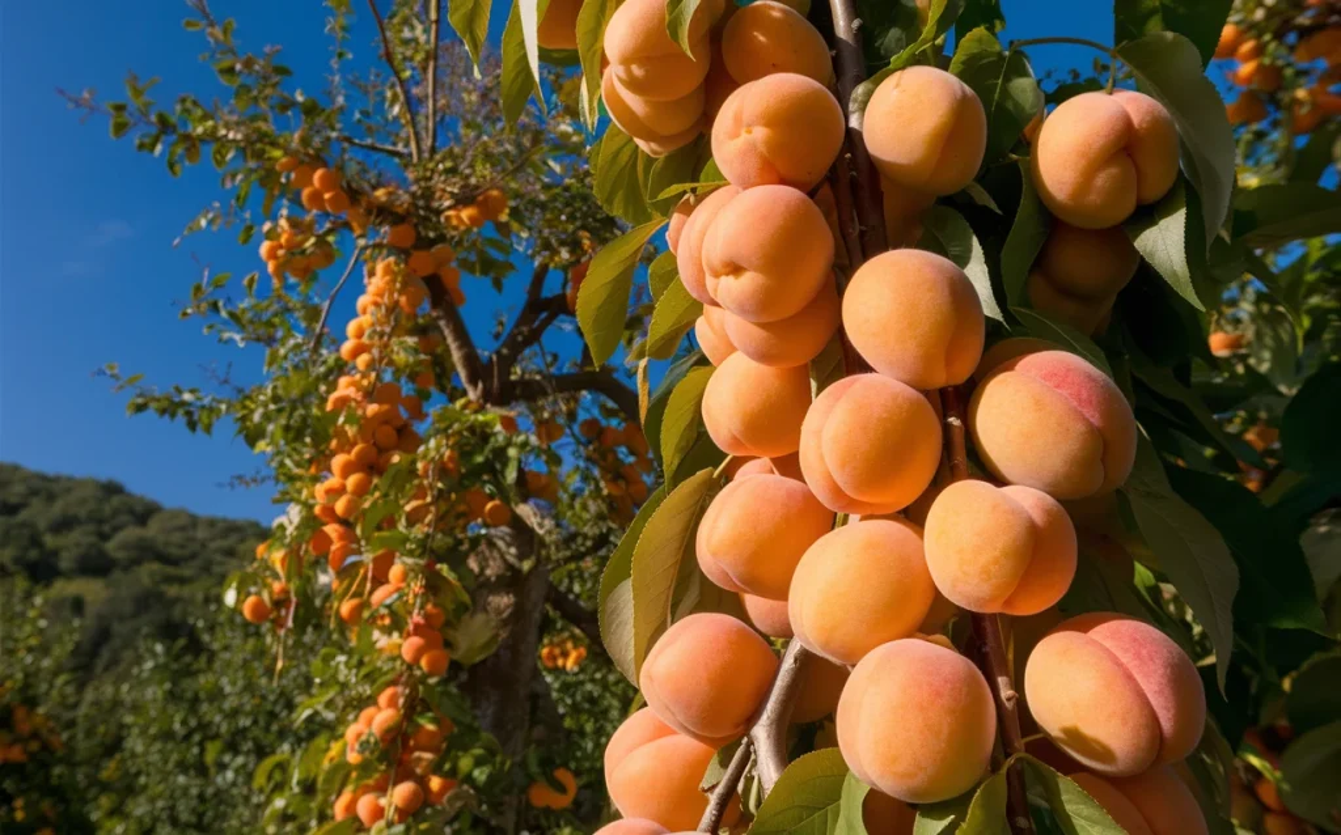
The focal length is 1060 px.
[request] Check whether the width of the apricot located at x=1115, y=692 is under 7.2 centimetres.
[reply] yes
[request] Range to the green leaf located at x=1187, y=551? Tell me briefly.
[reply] Roughly 32.6 centimetres.
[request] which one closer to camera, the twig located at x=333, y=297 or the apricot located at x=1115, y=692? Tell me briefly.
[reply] The apricot is closer.
